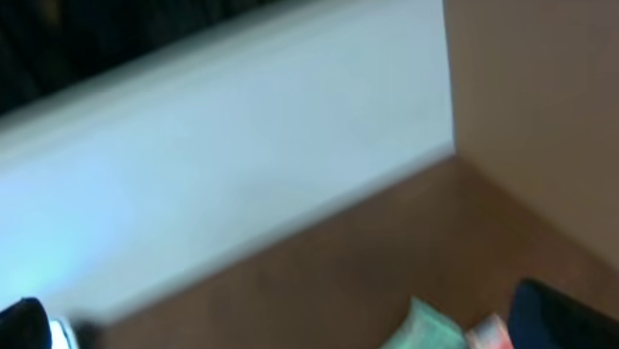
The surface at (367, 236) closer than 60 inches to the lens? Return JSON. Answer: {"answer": true}
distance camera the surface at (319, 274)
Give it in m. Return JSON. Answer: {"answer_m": 0.770}
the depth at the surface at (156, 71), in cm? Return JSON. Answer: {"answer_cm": 59.1}
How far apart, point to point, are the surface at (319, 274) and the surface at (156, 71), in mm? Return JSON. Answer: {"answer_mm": 418}
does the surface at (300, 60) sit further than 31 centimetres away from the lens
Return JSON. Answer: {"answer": true}
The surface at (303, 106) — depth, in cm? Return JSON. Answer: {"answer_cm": 70.4}
